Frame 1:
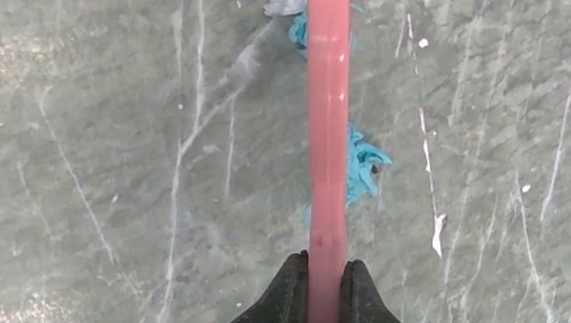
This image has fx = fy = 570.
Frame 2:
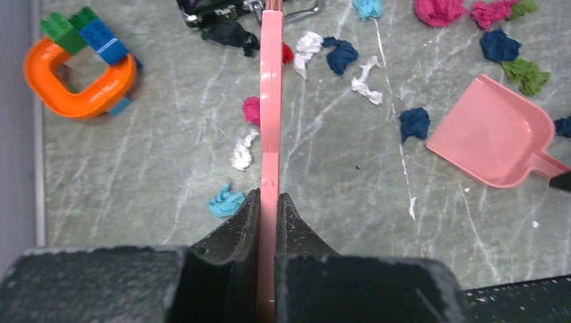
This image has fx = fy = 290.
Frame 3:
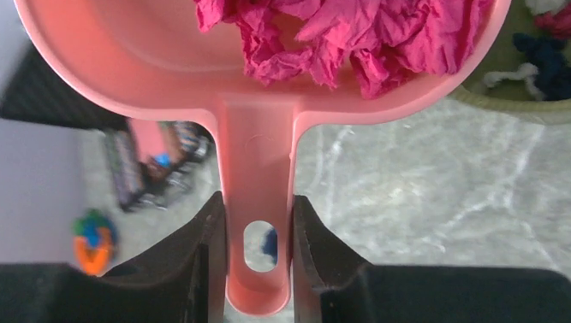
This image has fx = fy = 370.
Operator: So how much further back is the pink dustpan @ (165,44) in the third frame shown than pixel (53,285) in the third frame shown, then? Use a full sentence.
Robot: The extra depth of the pink dustpan @ (165,44) in the third frame shown over pixel (53,285) in the third frame shown is 101 mm.
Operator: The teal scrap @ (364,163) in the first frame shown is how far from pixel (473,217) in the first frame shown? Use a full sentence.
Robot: Taking depth into account, pixel (473,217) in the first frame shown and the teal scrap @ (364,163) in the first frame shown are 113 mm apart.
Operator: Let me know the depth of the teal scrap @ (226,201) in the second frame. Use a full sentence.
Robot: The teal scrap @ (226,201) in the second frame lies at roughly 380 mm from the camera.
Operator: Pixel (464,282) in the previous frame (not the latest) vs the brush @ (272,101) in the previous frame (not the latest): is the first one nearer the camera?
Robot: Nope
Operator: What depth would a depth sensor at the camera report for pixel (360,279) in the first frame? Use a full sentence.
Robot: The scene depth at pixel (360,279) in the first frame is 121 mm.
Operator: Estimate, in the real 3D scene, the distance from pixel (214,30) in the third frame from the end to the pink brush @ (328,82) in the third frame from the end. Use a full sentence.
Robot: The distance of pixel (214,30) in the third frame from the end from the pink brush @ (328,82) in the third frame from the end is about 211 mm.
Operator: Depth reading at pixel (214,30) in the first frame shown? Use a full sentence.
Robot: From the look of it, pixel (214,30) in the first frame shown is 333 mm from the camera.
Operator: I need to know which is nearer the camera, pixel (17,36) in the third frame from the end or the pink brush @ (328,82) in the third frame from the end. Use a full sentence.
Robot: Comparing pixel (17,36) in the third frame from the end with the pink brush @ (328,82) in the third frame from the end, the nearer to the camera is the pink brush @ (328,82) in the third frame from the end.
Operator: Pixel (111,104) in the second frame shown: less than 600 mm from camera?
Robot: Yep
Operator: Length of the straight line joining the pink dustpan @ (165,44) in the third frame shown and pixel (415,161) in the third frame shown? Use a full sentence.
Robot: The segment joining the pink dustpan @ (165,44) in the third frame shown and pixel (415,161) in the third frame shown has a length of 388 mm.
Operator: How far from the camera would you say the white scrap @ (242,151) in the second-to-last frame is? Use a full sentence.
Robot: The estimated depth of the white scrap @ (242,151) in the second-to-last frame from the camera is 410 mm.
